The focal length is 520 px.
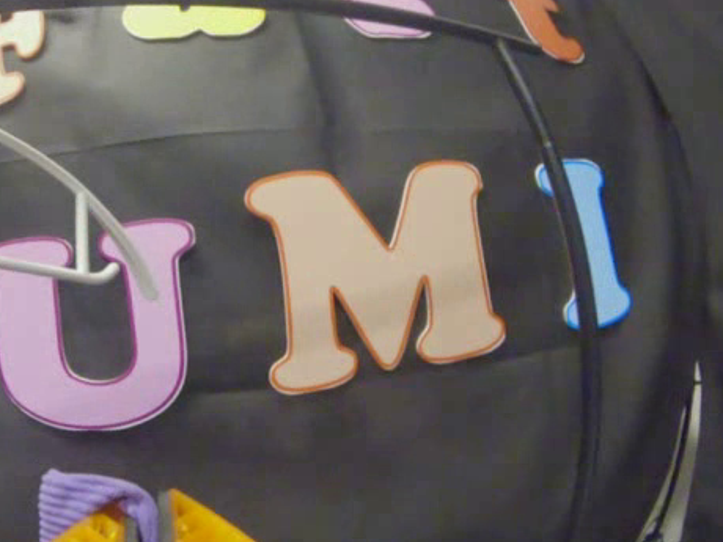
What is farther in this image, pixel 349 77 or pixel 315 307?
pixel 349 77

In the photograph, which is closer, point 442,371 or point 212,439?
point 212,439

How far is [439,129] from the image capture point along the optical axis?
75.1 centimetres

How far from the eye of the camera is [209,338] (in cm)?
58.4

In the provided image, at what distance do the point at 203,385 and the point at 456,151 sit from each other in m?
0.53

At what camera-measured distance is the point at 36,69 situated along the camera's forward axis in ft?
1.98

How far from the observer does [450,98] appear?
78.4cm

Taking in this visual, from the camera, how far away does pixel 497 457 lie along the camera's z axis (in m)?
0.66

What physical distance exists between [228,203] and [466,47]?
0.58 meters

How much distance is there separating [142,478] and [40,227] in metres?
0.40

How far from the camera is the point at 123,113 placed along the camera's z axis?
0.62 meters

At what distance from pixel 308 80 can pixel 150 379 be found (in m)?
0.54

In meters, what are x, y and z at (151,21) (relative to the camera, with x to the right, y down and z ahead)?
(-0.299, -0.477, 0.684)

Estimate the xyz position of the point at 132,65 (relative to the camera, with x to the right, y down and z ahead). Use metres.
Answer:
(-0.316, -0.365, 0.649)

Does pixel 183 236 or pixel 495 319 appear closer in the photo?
pixel 183 236

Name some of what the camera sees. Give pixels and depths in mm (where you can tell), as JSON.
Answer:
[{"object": "purple garment", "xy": [85, 495]}, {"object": "dark rail", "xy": [234, 0], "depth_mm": 283}]

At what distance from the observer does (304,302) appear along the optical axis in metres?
0.62

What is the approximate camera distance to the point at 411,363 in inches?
25.70
